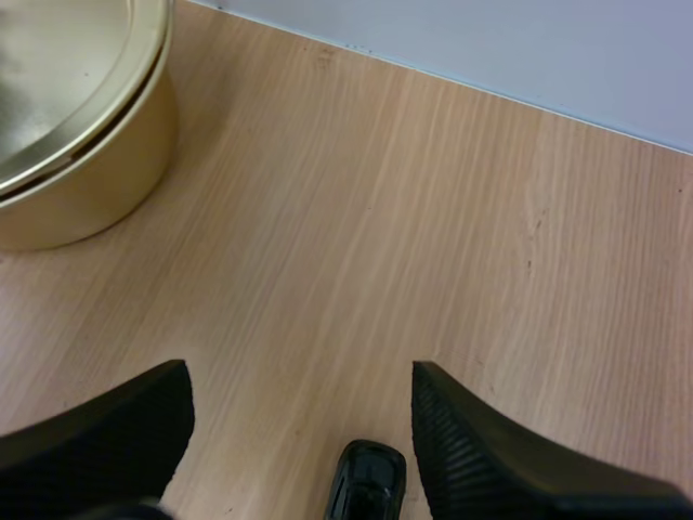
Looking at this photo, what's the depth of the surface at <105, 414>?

about 8.0 cm

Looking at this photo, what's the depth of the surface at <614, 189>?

about 22.8 cm

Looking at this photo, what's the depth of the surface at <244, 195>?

about 21.8 cm

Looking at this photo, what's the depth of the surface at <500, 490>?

about 6.3 cm

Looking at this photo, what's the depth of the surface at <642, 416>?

about 19.0 cm

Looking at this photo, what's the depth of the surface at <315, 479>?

about 17.7 cm

